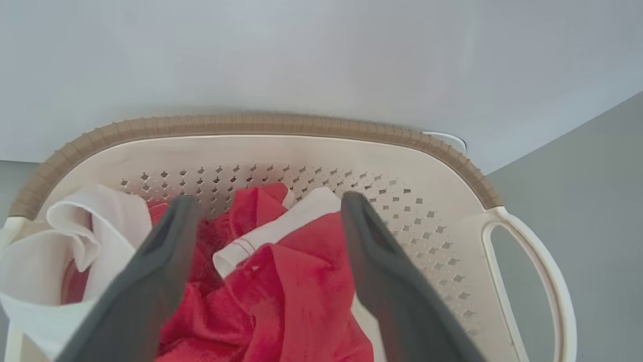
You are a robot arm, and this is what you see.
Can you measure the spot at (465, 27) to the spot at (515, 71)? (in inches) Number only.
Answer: 1.9
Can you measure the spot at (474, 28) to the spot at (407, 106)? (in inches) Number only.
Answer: 2.8
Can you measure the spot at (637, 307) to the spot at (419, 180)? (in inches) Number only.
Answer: 17.1
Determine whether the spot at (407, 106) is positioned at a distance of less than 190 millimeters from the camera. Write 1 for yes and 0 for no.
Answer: 0
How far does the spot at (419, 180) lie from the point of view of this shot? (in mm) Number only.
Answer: 298
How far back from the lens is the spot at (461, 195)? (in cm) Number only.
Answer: 29.0
